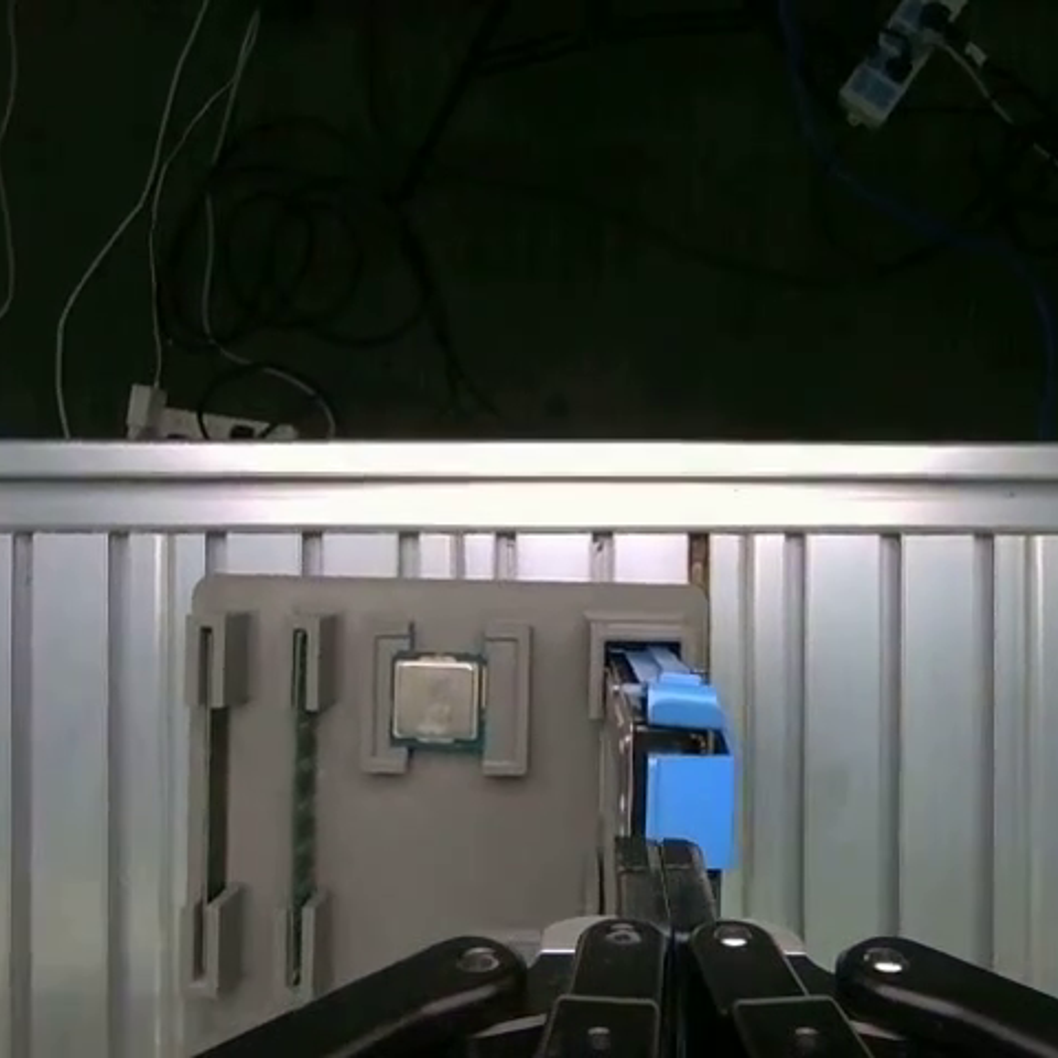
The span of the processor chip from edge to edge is 33 mm.
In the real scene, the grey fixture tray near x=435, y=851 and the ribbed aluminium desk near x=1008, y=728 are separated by 242 mm, point to point.
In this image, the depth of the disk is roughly 201 mm.
